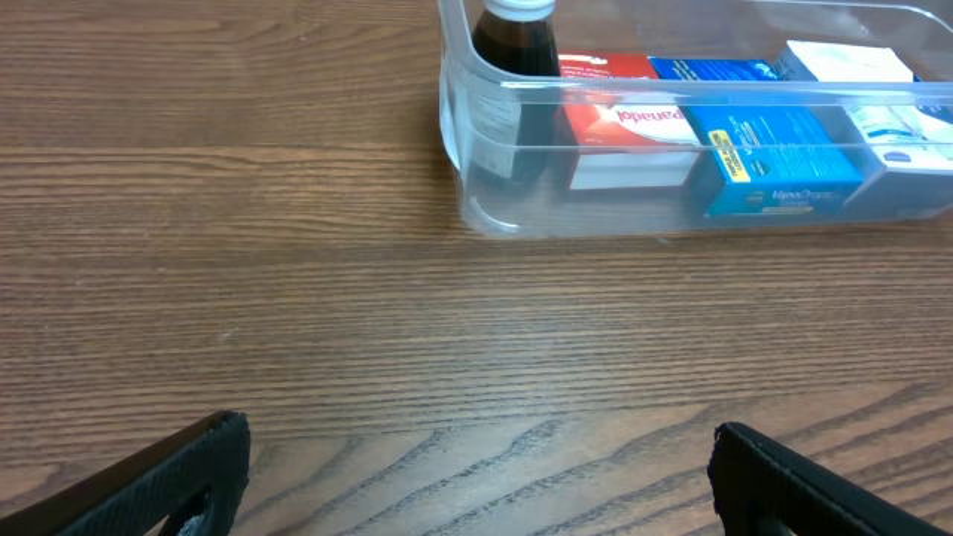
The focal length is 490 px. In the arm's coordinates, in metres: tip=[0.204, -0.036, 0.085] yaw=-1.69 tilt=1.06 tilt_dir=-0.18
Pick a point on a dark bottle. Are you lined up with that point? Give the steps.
Dark bottle: at (514, 43)
Where the gripper would land, going straight down: (443, 511)
Error right in the image: about 0.015 m
Error up in the image: about 0.166 m
Image right, in the arm's axes = (cos(yaw), sin(yaw)) = (cos(-1.69), sin(-1.69)) = (-0.119, -0.993)
Image up, in the arm's axes = (-sin(yaw), cos(yaw)) = (0.993, -0.119)
Move = error right * image right + error up * image up = 0.015 * (-0.119, -0.993) + 0.166 * (0.993, -0.119) = (0.163, -0.035) m
New position = tip + move = (0.204, -0.036) + (0.163, -0.035) = (0.367, -0.071) m
Distance to move = sqrt(0.163^2 + (-0.035)^2) = 0.167 m
Lined up (within 0.02 m)? 0.167 >= 0.02, so no
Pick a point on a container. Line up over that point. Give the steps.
Container: at (673, 29)
Where the gripper would land, going straight down: (443, 511)
Error right in the image: about 0.124 m
Error up in the image: about 0.263 m
Image right, in the arm's axes = (cos(yaw), sin(yaw)) = (cos(-1.69), sin(-1.69)) = (-0.119, -0.993)
Image up, in the arm's axes = (-sin(yaw), cos(yaw)) = (0.993, -0.119)
Move = error right * image right + error up * image up = 0.124 * (-0.119, -0.993) + 0.263 * (0.993, -0.119) = (0.246, -0.154) m
New position = tip + move = (0.204, -0.036) + (0.246, -0.154) = (0.450, -0.190) m
Distance to move = sqrt(0.246^2 + (-0.154)^2) = 0.290 m
Lined up before moving (within 0.02 m)? 0.290 >= 0.02, so no
